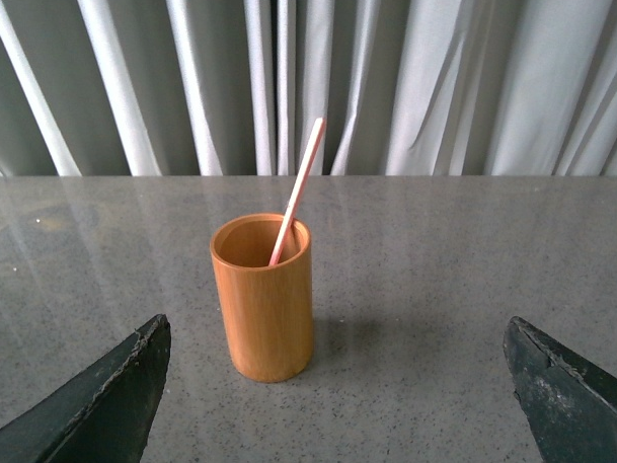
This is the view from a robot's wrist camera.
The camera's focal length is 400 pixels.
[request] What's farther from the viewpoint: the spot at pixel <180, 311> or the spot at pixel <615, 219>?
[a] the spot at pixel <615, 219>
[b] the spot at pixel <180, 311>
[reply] [a] the spot at pixel <615, 219>
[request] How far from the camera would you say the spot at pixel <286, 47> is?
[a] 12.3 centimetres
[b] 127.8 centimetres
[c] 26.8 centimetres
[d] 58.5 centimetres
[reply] [d] 58.5 centimetres
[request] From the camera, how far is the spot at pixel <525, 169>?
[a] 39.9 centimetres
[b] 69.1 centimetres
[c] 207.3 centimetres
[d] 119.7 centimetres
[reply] [b] 69.1 centimetres
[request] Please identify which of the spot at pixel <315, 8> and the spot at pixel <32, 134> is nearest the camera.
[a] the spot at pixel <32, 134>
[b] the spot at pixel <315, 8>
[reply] [b] the spot at pixel <315, 8>
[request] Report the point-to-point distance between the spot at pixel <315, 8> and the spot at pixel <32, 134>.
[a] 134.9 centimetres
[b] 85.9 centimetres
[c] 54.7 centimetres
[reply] [c] 54.7 centimetres
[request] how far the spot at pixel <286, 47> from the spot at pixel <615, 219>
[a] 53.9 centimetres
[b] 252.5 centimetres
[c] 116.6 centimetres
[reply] [a] 53.9 centimetres
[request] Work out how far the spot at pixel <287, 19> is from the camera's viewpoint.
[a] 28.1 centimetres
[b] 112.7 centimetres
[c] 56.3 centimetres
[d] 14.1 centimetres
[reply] [c] 56.3 centimetres
